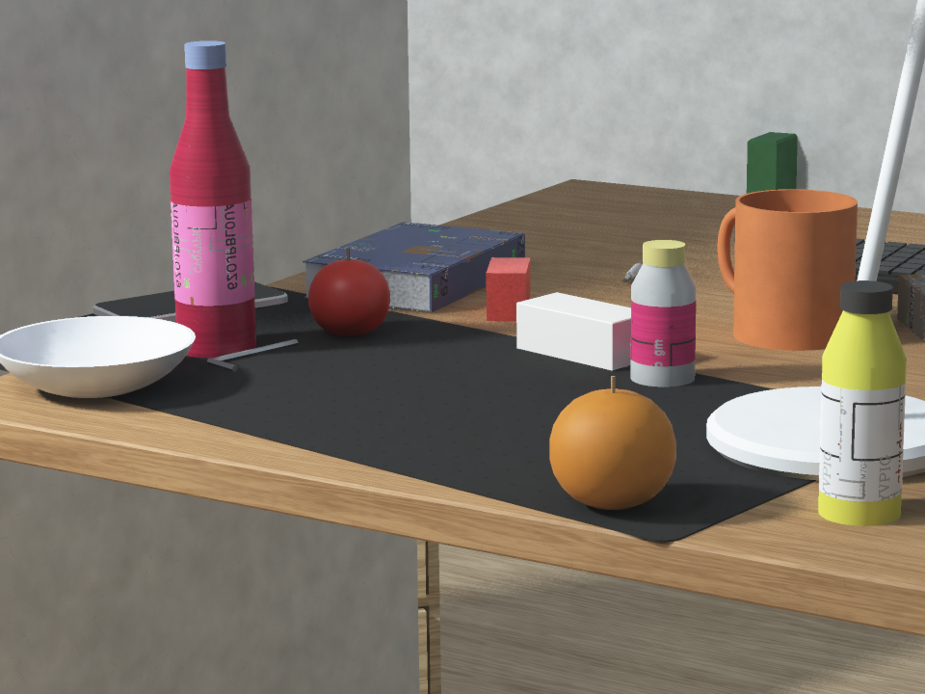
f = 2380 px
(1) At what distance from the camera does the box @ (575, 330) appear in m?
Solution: 1.75 metres.
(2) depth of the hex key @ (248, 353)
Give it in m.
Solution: 1.78 metres.
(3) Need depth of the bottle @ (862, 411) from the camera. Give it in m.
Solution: 1.38 metres.
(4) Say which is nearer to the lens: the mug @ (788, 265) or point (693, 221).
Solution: The mug @ (788, 265).
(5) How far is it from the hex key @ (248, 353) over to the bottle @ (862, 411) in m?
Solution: 0.56 metres.
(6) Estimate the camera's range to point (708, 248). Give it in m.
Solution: 2.14 metres.
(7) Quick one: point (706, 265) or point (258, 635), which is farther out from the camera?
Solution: Point (258, 635).
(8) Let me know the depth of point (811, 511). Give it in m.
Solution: 1.43 metres.
